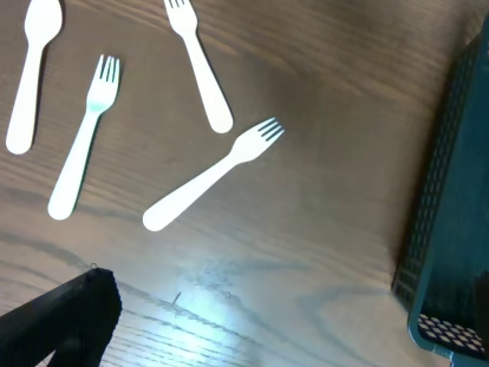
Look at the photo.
How far above or below the gripper's pointing line is the spoon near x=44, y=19 in the wrist camera image (centimetres)? Count up as positive.
Answer:
+2.8
whats the distance gripper tips -> the fork near x=261, y=136
Use centimetres.
Answer:
29.0
How far is it, along the gripper's heading, from the fingertips to the spoon (centimetres)?
Answer:
32.3
Can you confirm the spoon lies to the right of the end effector? (Y/N)
Answer:
N
